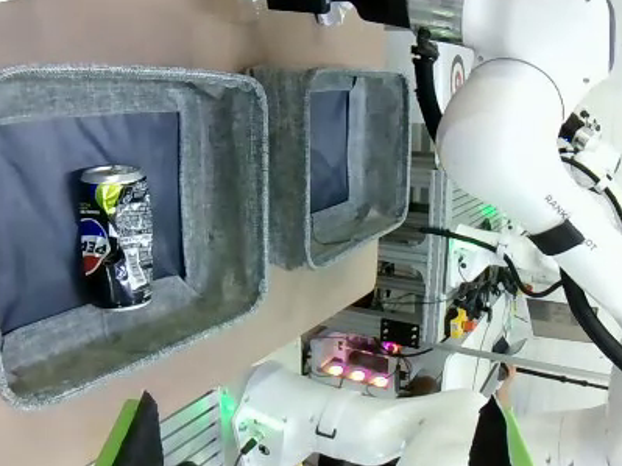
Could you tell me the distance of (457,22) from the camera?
0.45 meters

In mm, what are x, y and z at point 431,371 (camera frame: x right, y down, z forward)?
(441, 501, 1994)

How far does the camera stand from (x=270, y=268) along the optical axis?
0.70m

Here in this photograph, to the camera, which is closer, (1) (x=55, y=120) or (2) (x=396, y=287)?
(1) (x=55, y=120)

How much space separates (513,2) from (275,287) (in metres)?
0.45

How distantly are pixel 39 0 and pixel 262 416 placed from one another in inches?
27.81

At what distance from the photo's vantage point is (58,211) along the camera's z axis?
1.372ft

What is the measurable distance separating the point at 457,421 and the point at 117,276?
55.4 cm

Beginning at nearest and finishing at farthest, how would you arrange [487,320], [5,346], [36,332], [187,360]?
[5,346] < [36,332] < [187,360] < [487,320]

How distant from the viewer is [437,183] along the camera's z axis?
1754mm

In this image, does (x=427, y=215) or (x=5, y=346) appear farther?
(x=427, y=215)

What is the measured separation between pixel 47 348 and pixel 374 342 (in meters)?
1.72

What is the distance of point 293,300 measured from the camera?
750 millimetres

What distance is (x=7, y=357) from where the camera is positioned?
1.240 feet

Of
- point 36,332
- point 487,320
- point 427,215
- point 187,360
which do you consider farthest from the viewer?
point 487,320

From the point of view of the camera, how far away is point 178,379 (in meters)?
0.57

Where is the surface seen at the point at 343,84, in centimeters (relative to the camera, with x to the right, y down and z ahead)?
(4.6, -20.7, 77.3)

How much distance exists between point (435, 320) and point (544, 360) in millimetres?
1601

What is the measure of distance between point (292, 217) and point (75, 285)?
240 mm

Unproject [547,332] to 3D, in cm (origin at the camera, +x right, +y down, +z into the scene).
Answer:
(117.8, 47.8, 261.4)

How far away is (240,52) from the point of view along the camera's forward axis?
59.2 centimetres

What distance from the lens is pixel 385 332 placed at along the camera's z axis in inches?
78.55

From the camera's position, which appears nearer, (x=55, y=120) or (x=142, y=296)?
(x=55, y=120)
